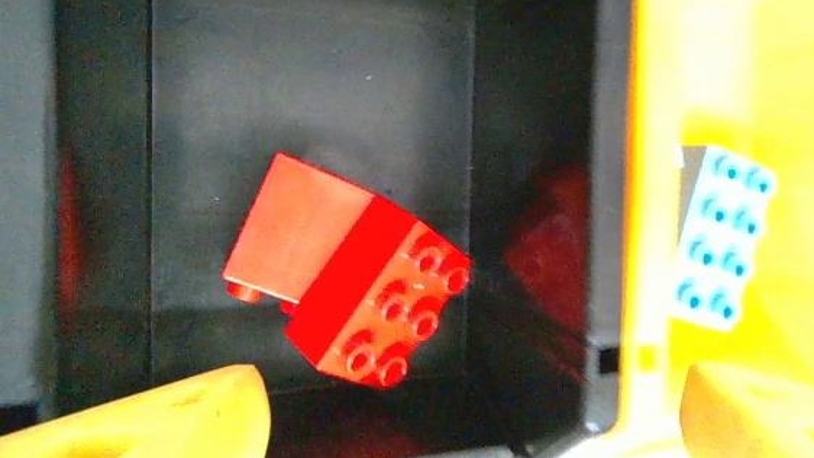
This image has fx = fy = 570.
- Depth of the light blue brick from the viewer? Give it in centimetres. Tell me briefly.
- It's 20.7 centimetres away.
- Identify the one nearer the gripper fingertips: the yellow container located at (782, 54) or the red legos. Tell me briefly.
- Closer one's the red legos.
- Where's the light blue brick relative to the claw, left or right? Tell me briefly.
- That's right.
